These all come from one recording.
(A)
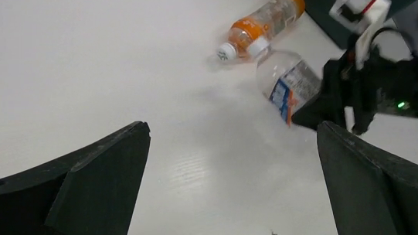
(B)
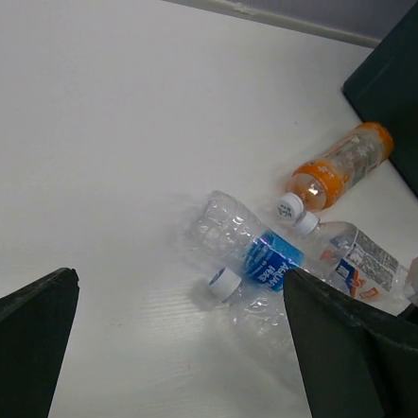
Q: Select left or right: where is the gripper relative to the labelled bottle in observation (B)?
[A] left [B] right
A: [A] left
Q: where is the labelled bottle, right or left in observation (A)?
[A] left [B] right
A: [B] right
